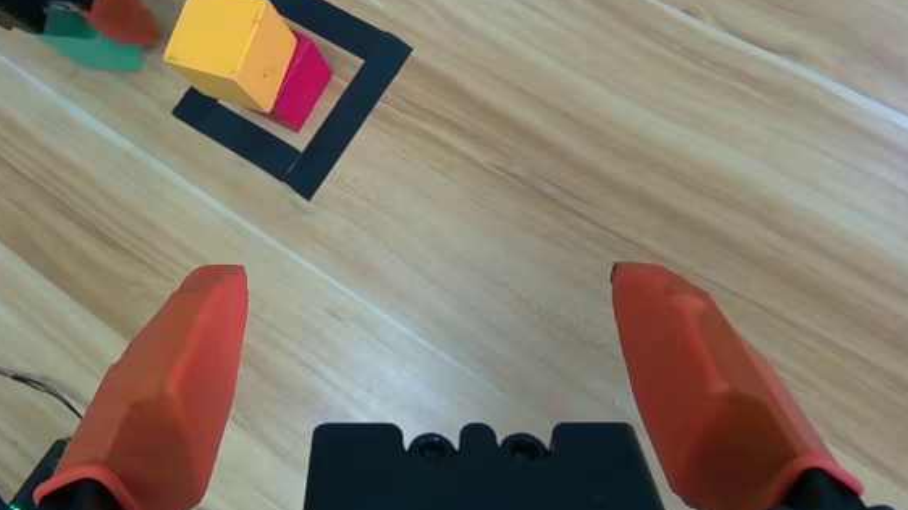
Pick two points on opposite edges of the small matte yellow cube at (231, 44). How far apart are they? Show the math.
Real size: about 5.1 cm
Opposite edges: (177, 24), (286, 65)
Apparent size = sqrt((286 - 177)^2 + (65 - 24)^2) = 116 px
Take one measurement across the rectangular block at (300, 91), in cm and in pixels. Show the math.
Real size: about 4.5 cm
Opposite edges: (289, 127), (316, 44)
Apparent size = sqrt((316 - 289)^2 + (127 - 44)^2) = 87 px
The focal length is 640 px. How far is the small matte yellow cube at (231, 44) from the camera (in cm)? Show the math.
Depth = focal length * real size / apparent size = 640 * 5.1 / 116 = 28.1 cm
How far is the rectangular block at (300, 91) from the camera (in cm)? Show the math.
Depth = focal length * real size / apparent size = 640 * 4.5 / 87 = 33.1 cm
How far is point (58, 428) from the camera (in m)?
0.345
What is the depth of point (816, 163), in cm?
30.7
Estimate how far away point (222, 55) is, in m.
0.277
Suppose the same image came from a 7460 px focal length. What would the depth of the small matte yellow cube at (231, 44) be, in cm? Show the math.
Depth = focal length * real size / apparent size = 7460 * 5.1 / 116 = 328.0 cm
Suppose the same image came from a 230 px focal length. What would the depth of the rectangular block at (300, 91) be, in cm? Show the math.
Depth = focal length * real size / apparent size = 230 * 4.5 / 87 = 11.9 cm
